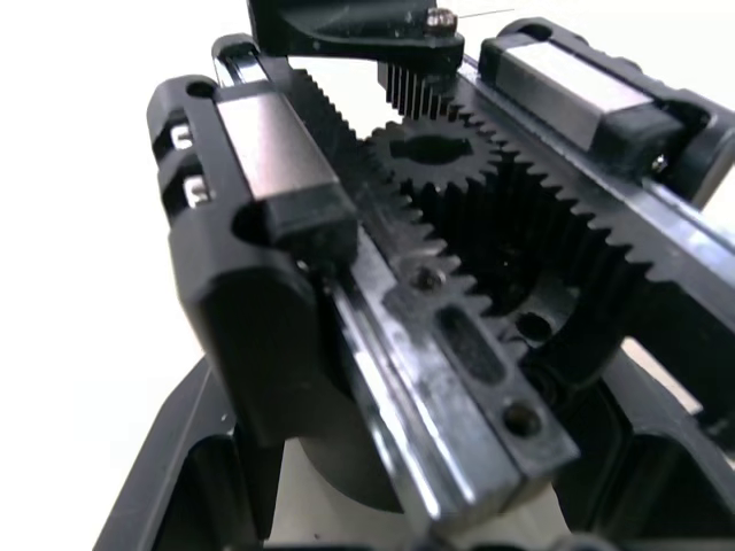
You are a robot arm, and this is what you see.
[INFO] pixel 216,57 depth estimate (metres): 0.072
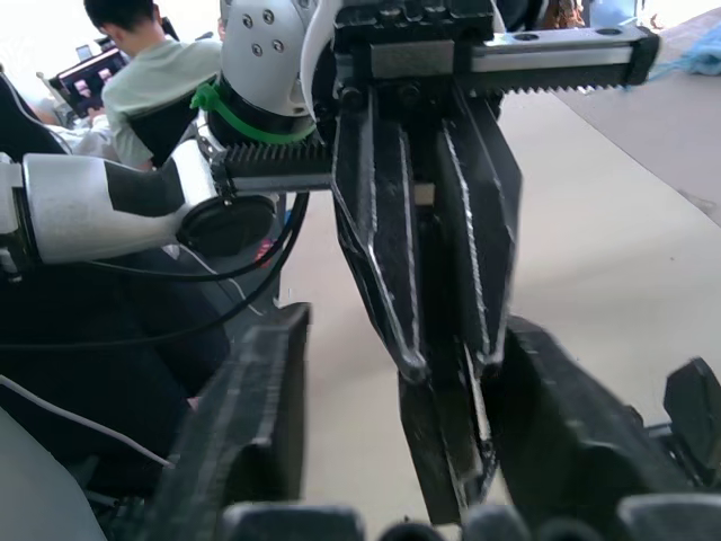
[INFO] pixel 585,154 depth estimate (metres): 0.465
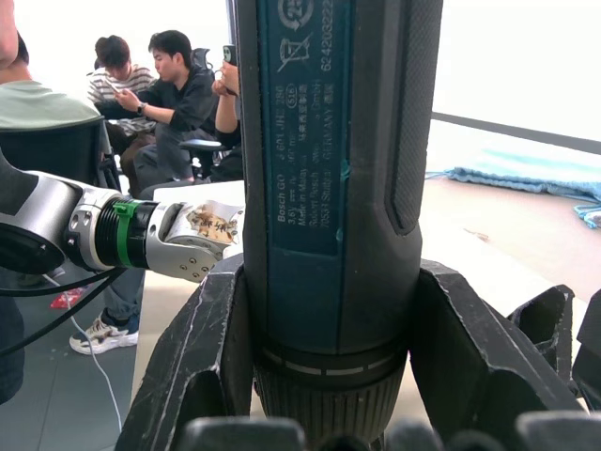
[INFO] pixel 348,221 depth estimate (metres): 0.063
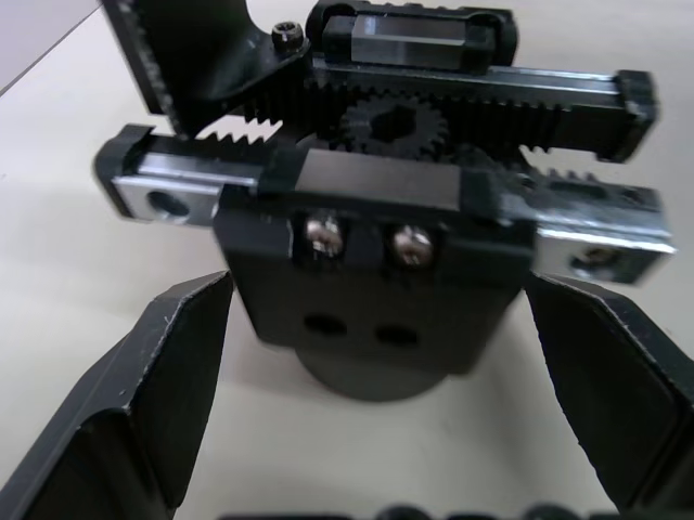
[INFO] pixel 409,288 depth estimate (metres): 0.062
